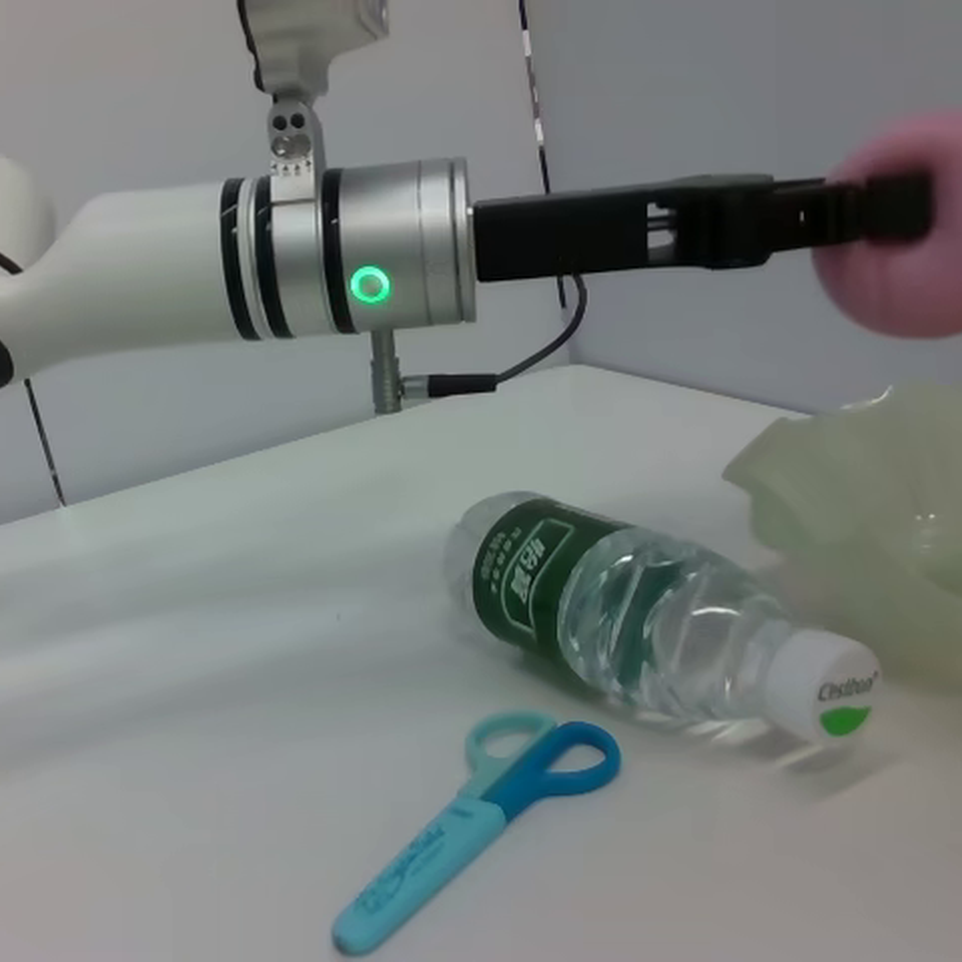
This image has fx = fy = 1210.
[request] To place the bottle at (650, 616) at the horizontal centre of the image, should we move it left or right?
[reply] left
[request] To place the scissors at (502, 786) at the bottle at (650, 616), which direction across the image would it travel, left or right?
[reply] right
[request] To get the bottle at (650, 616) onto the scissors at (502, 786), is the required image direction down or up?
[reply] down
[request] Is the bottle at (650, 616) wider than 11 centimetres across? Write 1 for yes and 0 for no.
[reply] 0
